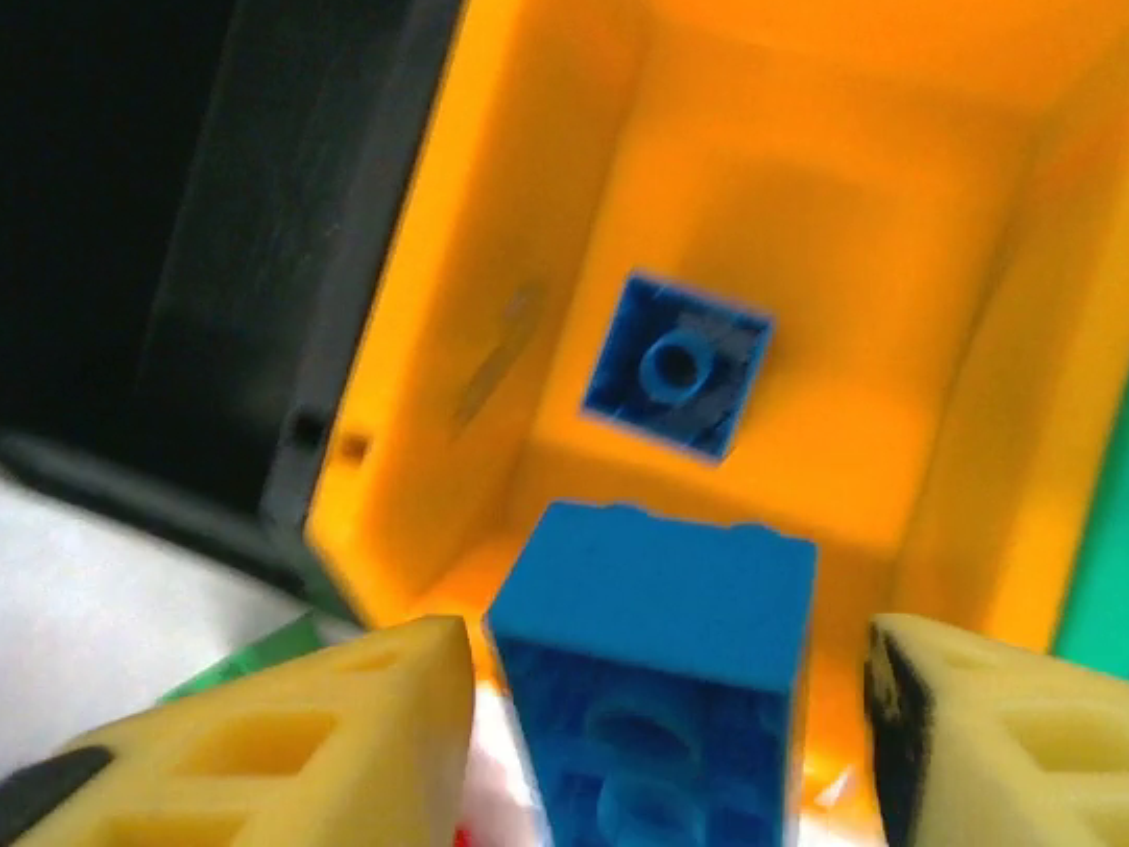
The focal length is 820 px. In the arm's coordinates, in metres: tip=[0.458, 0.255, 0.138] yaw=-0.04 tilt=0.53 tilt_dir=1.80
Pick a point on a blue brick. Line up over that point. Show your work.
Blue brick: pixel (647, 601)
Where the gripper would land: (667, 658)
Error right in the picture ≈ -0.001 m
Error up in the picture ≈ 0.008 m
Picture right, in the arm's axes = (cos(yaw), sin(yaw)) = (cos(-0.04), sin(-0.04)) = (0.999, -0.040)
Picture up, in the arm's axes = (-sin(yaw), cos(yaw)) = (0.040, 0.999)
Move = error right * picture right + error up * picture up = -0.001 * (0.999, -0.040) + 0.008 * (0.040, 0.999) = (-0.001, 0.008) m
Goal = tip + move = (0.458, 0.255) + (-0.001, 0.008) = (0.457, 0.263) m
Length of the move = sqrt((-0.001)^2 + 0.008^2) = 0.008 m
Lined up to begin with (within 0.02 m)? 0.008 < 0.02, so yes
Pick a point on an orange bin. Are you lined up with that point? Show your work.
Orange bin: pixel (831, 117)
Where the gripper would land: (667, 658)
Error right in the picture ≈ 0.025 m
Error up in the picture ≈ 0.097 m
Picture right, in the arm's axes = (cos(yaw), sin(yaw)) = (cos(-0.04), sin(-0.04)) = (0.999, -0.040)
Picture up, in the arm's axes = (-sin(yaw), cos(yaw)) = (0.040, 0.999)
Move = error right * picture right + error up * picture up = 0.025 * (0.999, -0.040) + 0.097 * (0.040, 0.999) = (0.029, 0.096) m
Goal = tip + move = (0.458, 0.255) + (0.029, 0.096) = (0.487, 0.351) m
Length of the move = sqrt(0.029^2 + 0.096^2) = 0.100 m
Lined up (within 0.02 m)? 0.100 >= 0.02, so no
